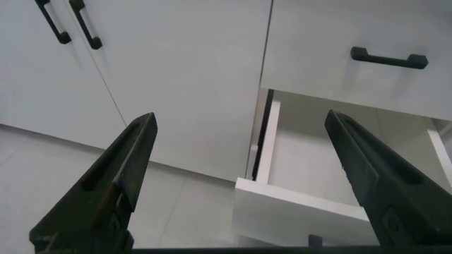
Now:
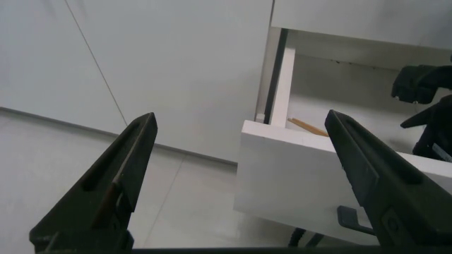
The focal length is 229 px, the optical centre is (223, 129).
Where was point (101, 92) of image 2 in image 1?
[117, 124]
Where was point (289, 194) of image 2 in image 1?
[274, 222]
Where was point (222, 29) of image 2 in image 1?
[221, 87]
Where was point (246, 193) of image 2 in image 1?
[241, 220]
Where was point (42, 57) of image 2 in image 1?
[66, 96]
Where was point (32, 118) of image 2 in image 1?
[48, 137]
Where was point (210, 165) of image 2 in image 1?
[211, 180]
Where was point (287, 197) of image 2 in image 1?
[273, 223]
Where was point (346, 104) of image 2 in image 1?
[325, 136]
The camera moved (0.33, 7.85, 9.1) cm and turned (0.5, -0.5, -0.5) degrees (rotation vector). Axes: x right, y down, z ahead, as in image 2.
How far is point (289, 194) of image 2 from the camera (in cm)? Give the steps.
Match in image 1: (274, 222)
Lens distortion: small
Without the rotation = (274, 222) rotated by (-0.5, 0.5, 0.5) degrees = (275, 225)
Shift in y = 225 - 194 = 31 px
Pixels from centre = 225 - 129 = 96 px
Depth = (focal length * move down - pixels from centre * move ahead) / shift = (229 * 7.85 - 96 * 9.1) / 31 = (1797.65 - 873.6) / 31 = 924.05 / 31 = 29.8 cm
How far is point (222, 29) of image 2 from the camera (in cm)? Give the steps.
Match in image 1: (221, 87)
Lens distortion: small
Without the rotation = (221, 87) rotated by (-0.5, 0.5, 0.5) degrees = (223, 89)
Shift in y = 89 - 29 = 60 px
Pixels from centre = 89 - 129 = -40 px
Depth = (focal length * move down - pixels from centre * move ahead) / shift = (229 * 7.85 - (-40) * 9.1) / 60 = (1797.65 - (-364)) / 60 = 2161.65 / 60 = 36.0 cm
